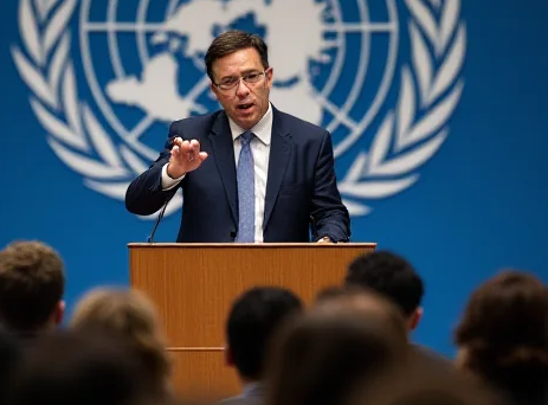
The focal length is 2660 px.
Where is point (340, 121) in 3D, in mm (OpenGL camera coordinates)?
(374, 457, -14995)

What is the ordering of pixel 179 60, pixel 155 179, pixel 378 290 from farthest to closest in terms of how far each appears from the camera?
pixel 179 60, pixel 155 179, pixel 378 290

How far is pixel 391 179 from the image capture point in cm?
1513

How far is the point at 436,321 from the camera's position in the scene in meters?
15.3

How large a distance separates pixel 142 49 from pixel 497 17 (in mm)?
2046

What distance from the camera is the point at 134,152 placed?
1504cm

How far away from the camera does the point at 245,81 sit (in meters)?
11.0

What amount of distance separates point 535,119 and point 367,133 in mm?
1003

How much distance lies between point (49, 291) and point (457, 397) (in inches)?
174

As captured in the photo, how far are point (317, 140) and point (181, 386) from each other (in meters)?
2.31

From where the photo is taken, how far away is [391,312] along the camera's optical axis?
19.6 ft

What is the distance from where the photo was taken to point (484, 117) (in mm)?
15268

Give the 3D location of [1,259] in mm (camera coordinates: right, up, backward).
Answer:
(-758, -160, -7393)

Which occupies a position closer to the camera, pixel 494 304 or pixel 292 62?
pixel 494 304

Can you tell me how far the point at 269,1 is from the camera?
1503cm

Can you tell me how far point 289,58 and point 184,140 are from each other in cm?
407

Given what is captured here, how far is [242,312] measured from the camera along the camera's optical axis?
635 centimetres

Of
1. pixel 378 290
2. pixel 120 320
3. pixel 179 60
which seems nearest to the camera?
pixel 120 320

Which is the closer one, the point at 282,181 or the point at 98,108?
the point at 282,181

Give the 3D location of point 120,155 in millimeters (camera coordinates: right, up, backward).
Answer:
(-873, 265, -15065)

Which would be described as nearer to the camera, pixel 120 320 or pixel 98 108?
pixel 120 320

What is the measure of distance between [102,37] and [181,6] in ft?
1.61
